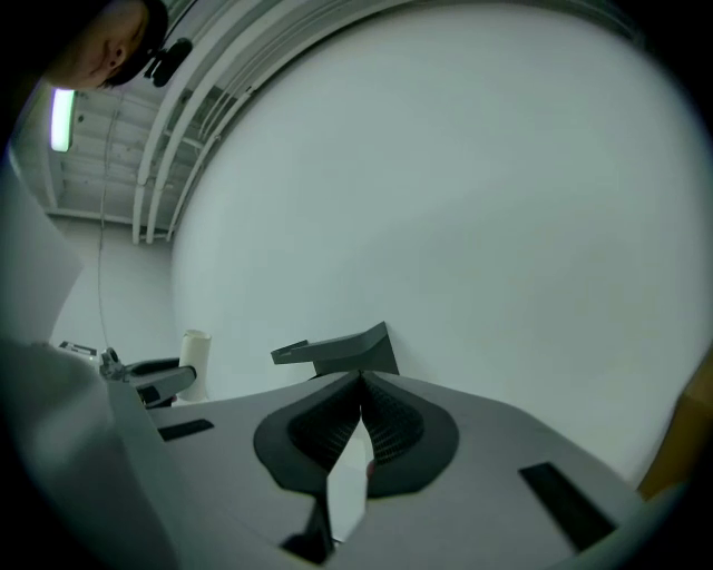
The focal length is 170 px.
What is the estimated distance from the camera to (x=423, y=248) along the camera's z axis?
0.23m

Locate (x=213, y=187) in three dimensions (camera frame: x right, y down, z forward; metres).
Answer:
(-0.837, -0.567, 0.712)

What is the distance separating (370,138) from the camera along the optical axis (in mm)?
277

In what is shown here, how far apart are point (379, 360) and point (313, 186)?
37.4 cm

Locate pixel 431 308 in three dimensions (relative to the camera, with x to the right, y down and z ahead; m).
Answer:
(0.106, 0.034, 0.229)

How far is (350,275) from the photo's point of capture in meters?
0.29

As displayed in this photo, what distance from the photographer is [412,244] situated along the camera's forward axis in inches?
9.55

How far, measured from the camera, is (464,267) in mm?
210

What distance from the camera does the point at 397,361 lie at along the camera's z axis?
248 millimetres

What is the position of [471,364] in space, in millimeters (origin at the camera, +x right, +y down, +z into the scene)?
(162, 113, 201)

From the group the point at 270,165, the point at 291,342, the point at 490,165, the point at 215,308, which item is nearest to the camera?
the point at 490,165

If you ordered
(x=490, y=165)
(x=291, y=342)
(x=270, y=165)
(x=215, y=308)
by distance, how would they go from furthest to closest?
1. (x=215, y=308)
2. (x=270, y=165)
3. (x=291, y=342)
4. (x=490, y=165)

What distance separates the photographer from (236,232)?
0.49 meters

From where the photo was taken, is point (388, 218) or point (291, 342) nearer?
point (388, 218)

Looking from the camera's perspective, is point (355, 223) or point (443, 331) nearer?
point (443, 331)

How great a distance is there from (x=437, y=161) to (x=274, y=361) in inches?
16.41

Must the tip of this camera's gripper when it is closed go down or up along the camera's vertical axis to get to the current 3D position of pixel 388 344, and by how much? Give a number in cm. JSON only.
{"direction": "down", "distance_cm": 4.0}

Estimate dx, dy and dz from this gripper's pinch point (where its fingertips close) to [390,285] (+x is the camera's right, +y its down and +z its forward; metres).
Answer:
(0.057, -0.053, 0.150)

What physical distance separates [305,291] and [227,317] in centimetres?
41.8

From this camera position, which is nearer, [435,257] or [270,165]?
[435,257]

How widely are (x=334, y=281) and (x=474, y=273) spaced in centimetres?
22.3

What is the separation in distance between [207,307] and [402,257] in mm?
866

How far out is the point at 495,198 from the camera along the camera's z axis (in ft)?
0.61

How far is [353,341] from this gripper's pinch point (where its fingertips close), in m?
0.08

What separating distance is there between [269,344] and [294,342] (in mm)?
104

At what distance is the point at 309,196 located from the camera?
1.113 feet

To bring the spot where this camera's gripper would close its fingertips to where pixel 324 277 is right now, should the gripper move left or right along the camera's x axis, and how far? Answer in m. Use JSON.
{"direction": "left", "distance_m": 0.056}
